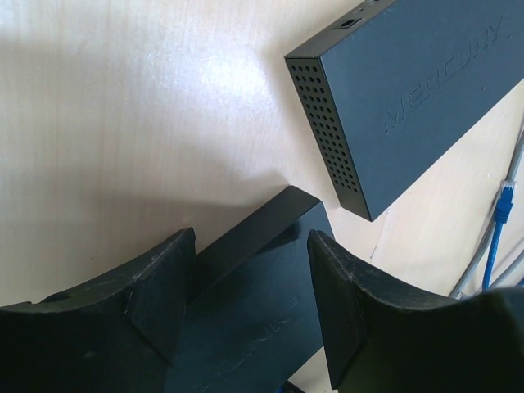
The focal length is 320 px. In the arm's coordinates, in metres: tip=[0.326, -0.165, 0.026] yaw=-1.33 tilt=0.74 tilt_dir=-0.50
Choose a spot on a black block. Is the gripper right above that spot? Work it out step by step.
Black block: pixel (397, 78)
Where the gripper would land: (251, 236)
Offset right in the picture ≈ 0.075 m
Offset up in the picture ≈ 0.068 m
Picture right, in the arm's axes = (cos(yaw), sin(yaw)) = (cos(-1.33), sin(-1.33)) = (0.238, -0.971)
Picture up, in the arm's axes = (-sin(yaw), cos(yaw)) = (0.971, 0.238)
Move = offset right × picture right + offset up × picture up = 0.075 × (0.238, -0.971) + 0.068 × (0.971, 0.238) = (0.084, -0.057) m
Goal = tip + move = (0.326, -0.165) + (0.084, -0.057) = (0.410, -0.222) m
Distance to move = √(0.084² + (-0.057)²) = 0.102 m
Lined up (within 0.02 m)? 0.102 ≥ 0.02, so no
